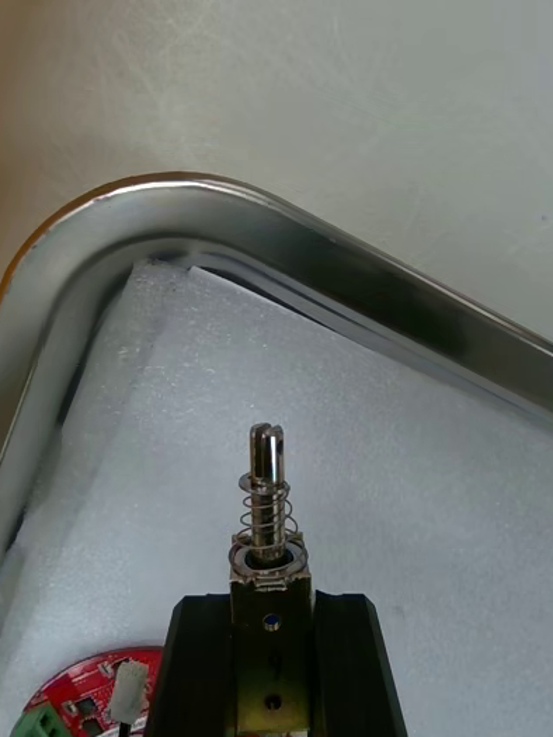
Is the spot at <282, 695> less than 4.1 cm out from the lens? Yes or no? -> No
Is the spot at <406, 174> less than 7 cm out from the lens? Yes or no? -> No
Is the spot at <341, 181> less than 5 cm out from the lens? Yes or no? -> No
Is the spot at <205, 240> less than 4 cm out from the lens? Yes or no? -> No
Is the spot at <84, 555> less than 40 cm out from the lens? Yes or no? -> Yes
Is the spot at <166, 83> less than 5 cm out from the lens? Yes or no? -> No
